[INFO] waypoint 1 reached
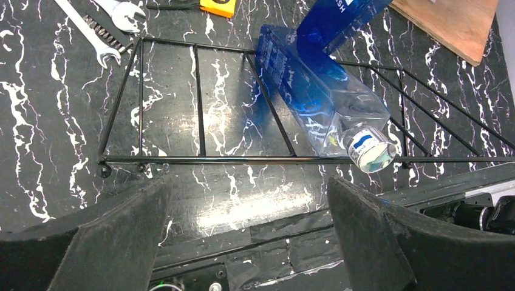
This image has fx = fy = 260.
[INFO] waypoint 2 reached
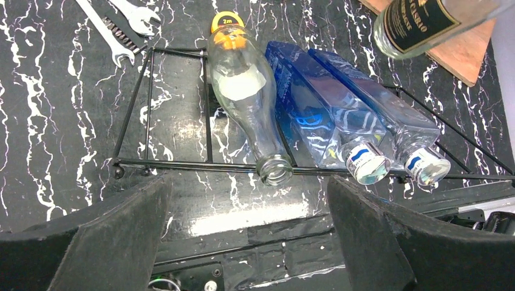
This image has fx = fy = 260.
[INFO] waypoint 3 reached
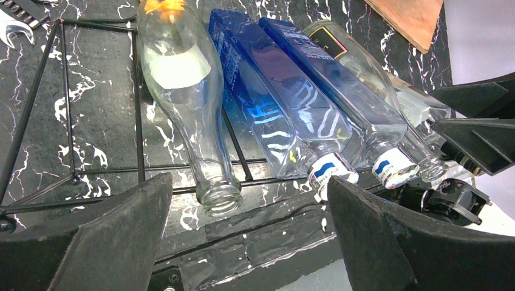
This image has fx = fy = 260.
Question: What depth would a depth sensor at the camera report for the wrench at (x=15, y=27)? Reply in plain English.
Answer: The wrench at (x=15, y=27) sits about 30.6 centimeters away.

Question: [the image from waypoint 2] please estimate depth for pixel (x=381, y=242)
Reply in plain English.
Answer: Maybe 8.8 centimeters.

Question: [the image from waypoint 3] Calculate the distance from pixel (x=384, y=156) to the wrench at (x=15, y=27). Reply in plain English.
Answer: Approximately 43.0 centimeters.

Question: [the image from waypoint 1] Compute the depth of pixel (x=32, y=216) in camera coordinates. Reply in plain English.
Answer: Roughly 35.5 centimeters.

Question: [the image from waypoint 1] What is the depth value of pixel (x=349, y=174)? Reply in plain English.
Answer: I'd estimate 49.7 centimeters.

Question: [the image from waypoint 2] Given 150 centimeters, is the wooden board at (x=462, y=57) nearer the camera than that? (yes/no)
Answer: yes

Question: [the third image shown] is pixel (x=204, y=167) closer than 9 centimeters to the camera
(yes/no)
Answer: no

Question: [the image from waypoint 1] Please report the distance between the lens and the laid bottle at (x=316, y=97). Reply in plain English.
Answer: About 26.1 centimeters from the camera.

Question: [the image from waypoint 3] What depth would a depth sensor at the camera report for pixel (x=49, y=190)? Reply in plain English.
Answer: Looks like 32.4 centimeters.

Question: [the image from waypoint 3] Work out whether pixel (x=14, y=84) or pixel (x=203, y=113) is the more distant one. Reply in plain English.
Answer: Pixel (x=14, y=84) is farther.

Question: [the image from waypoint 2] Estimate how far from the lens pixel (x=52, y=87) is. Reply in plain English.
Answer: Roughly 38.5 centimeters from the viewpoint.

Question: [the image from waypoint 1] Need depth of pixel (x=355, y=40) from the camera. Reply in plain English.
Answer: Approximately 52.2 centimeters.

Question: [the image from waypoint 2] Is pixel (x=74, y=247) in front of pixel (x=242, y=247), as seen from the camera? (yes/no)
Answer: yes

